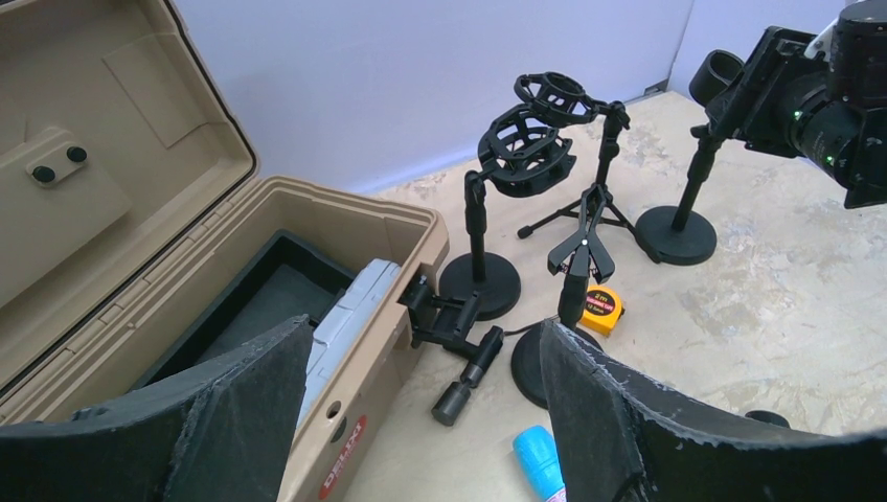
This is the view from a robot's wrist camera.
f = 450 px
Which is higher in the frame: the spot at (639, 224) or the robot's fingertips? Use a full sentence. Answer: In the frame, the spot at (639, 224) appears higher than the robot's fingertips.
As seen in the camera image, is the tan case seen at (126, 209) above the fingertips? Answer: Yes.
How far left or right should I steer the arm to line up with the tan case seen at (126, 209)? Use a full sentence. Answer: With respect to the gripper tips, the lateral displacement of the tan case seen at (126, 209) is 29.6cm to the left.
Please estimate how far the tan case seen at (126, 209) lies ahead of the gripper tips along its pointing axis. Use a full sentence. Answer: The approach depth from the fingertips to the tan case seen at (126, 209) is about 23.1cm.
